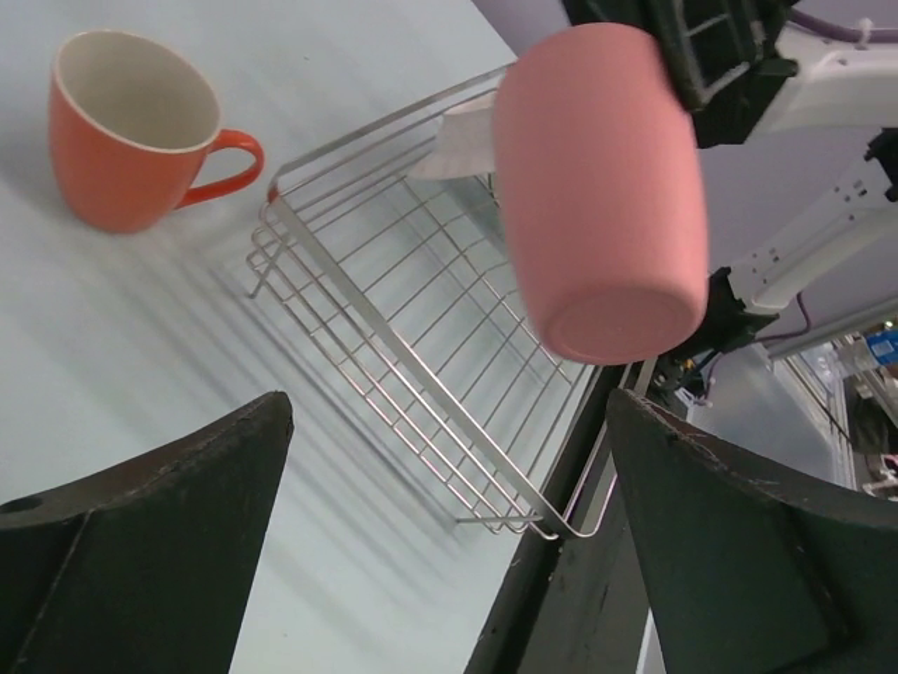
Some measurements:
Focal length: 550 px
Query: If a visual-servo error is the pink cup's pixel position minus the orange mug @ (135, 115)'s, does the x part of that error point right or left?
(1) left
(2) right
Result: (2)
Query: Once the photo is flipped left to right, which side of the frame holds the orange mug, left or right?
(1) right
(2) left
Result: (1)
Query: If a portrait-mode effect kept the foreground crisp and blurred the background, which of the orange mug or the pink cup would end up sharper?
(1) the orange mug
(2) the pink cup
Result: (2)
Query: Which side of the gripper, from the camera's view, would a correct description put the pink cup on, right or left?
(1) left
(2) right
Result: (2)
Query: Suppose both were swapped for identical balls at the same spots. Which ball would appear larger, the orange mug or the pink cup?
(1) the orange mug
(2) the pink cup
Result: (2)
